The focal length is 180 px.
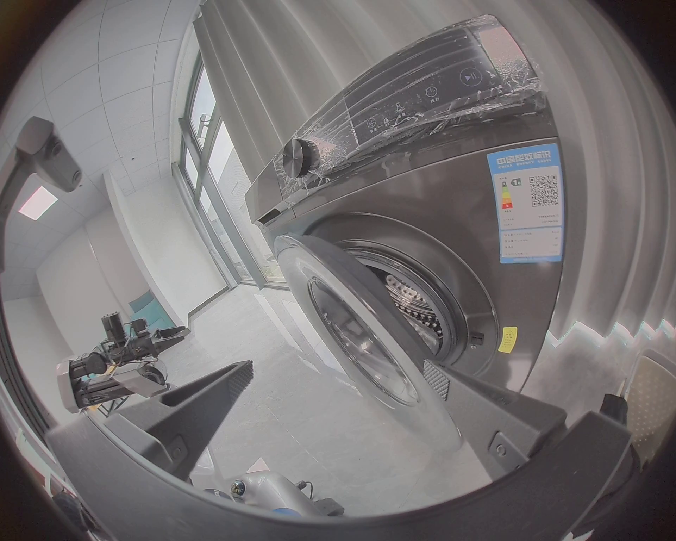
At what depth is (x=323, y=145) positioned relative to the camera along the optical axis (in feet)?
0.686

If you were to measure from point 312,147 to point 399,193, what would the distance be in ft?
0.448

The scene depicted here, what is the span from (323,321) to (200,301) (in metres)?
3.665

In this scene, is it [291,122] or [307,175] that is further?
[291,122]

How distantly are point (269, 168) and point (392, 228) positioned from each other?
26.9 cm

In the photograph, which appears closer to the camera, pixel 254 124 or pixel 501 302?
pixel 501 302

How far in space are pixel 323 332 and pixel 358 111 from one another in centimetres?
48.2

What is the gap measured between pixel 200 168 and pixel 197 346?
2322mm

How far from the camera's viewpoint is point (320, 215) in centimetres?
28.7

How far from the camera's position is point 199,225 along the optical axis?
2.991 meters

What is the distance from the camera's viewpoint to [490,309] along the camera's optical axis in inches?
7.21

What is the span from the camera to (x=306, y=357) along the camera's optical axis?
3.321 feet

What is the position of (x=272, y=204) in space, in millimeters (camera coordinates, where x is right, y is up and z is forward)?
(-136, 135, 353)

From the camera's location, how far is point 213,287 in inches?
127.89

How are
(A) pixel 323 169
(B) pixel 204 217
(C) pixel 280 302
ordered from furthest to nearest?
(B) pixel 204 217, (C) pixel 280 302, (A) pixel 323 169

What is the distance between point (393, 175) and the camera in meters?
0.179

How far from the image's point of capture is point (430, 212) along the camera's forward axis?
0.177m

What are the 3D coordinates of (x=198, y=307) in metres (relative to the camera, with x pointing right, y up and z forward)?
(-2.674, -0.717, 2.929)

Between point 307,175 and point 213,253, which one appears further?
point 213,253

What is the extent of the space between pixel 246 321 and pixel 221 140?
1.973 metres

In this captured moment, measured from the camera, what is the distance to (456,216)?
0.161m

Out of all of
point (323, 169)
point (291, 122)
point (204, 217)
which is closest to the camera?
point (323, 169)

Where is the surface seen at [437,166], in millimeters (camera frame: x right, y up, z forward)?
(93, 98, 147)
